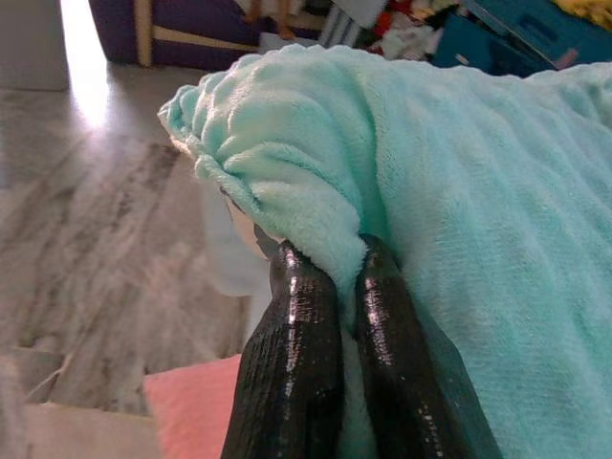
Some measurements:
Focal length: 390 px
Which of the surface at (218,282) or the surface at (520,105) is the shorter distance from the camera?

the surface at (520,105)

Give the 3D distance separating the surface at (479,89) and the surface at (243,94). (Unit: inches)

around 3.8 inches

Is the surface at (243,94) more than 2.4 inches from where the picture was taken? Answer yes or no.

yes

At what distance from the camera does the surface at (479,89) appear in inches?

around 6.0 inches

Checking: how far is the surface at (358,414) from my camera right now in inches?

around 2.5 inches

